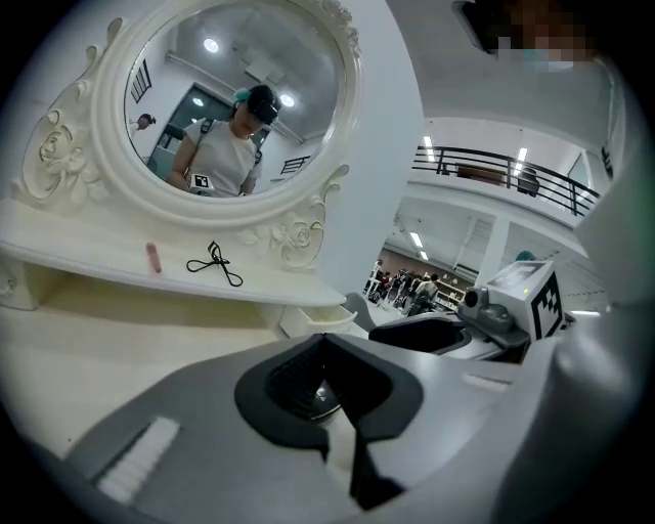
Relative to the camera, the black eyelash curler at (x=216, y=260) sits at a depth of 8.8 inches.
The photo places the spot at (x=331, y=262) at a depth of 21.1 inches.
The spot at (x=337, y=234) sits 20.0 inches from the camera.
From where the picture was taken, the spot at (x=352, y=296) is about 28.8 inches away.
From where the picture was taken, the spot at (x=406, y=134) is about 24.6 inches away.
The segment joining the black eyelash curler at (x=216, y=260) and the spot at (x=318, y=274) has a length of 13.0 inches.
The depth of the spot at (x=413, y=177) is 104.3 inches.
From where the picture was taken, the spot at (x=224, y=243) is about 10.3 inches away.
